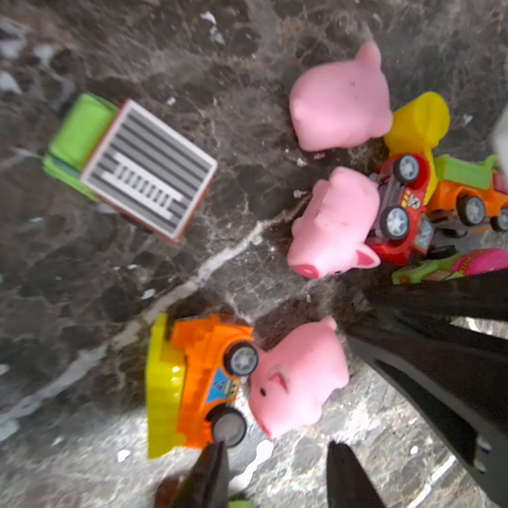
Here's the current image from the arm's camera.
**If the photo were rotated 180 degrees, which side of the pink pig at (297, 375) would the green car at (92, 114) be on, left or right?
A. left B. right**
B

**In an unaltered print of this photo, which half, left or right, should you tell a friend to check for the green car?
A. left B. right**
A

